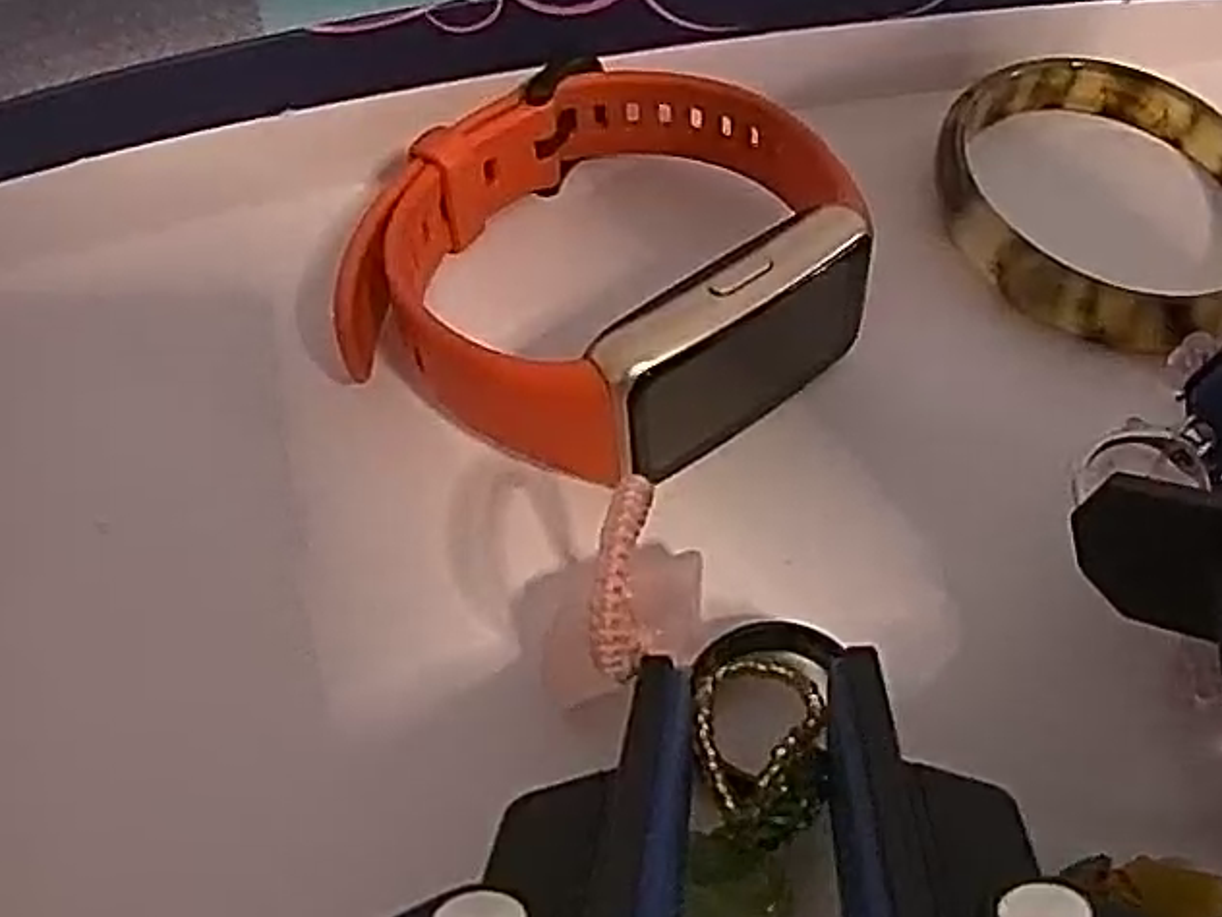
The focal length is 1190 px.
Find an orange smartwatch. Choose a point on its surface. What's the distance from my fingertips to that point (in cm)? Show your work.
Where the fingertips would meet: pixel (742, 698), depth ≈ 13.1 cm
Orange smartwatch: pixel (687, 370), depth ≈ 14.0 cm
Ahead = object depth − fingertip depth = 14.0 − 13.1 = 0.9 cm
Right of the fingertips ≈ -0.6 cm
Down from the fingertips ≈ -3.7 cm
Straight-line distance = √(ahead² + right² + down²) = √(0.9² + (-0.6)² + (-3.7)²) = 3.9 cm
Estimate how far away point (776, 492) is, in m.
0.154
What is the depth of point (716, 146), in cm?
18.3
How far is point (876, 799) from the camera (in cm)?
9.4
